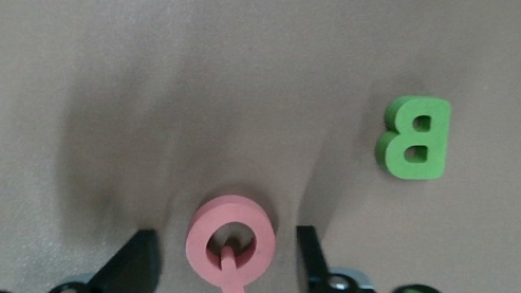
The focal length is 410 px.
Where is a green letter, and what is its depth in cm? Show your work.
Location: (412, 147)
Endpoints: (408, 179), (416, 96)
Span in the image = √((416 − 408)² + (179 − 96)²) = 83 px
Real span ≈ 3.2 cm
Distance from the camera = focal length × real span ÷ span in the image = 410 × 3.2 ÷ 83 = 15.8 cm
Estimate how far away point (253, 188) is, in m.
0.155
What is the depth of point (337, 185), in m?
0.160
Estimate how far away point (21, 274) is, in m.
0.146
